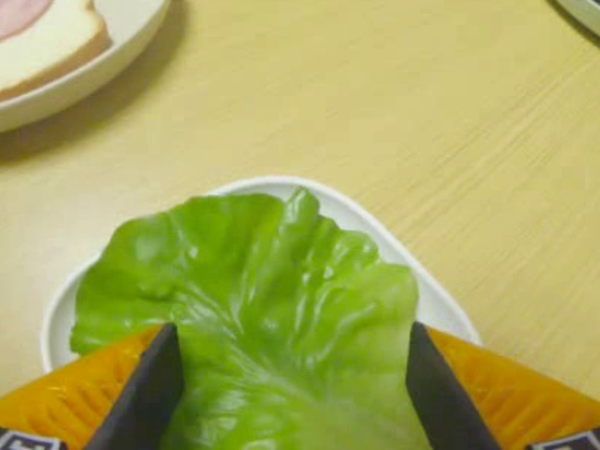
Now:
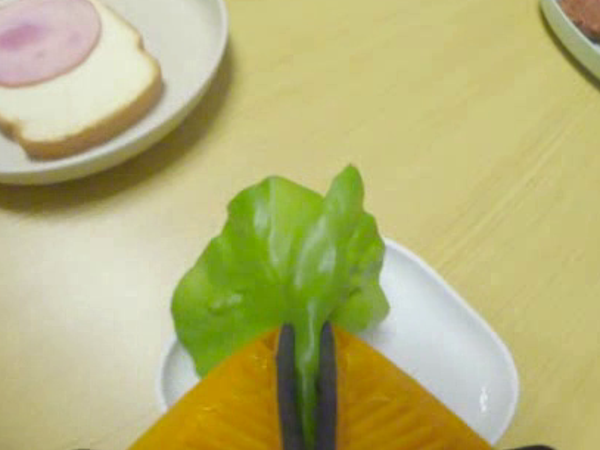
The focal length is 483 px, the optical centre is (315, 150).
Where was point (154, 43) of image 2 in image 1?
[103, 3]
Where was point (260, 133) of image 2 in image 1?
[208, 86]
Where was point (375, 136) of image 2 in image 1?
[336, 87]
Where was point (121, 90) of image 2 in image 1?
[64, 46]
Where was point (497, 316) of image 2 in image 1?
[477, 285]
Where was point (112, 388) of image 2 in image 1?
[22, 341]
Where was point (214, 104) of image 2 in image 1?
[162, 56]
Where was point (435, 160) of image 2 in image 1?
[405, 111]
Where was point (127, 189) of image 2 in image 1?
[64, 143]
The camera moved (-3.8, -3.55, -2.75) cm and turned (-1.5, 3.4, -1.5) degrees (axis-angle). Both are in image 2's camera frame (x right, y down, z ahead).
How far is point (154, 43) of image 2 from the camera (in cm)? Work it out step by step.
Same point in image 1: (103, 3)
Lens distortion: too large to triangulate
Estimated depth ≈ 28.3 cm
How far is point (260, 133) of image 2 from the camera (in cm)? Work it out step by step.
Same point in image 1: (208, 86)
Lens distortion: too large to triangulate
Estimated depth ≈ 26.9 cm
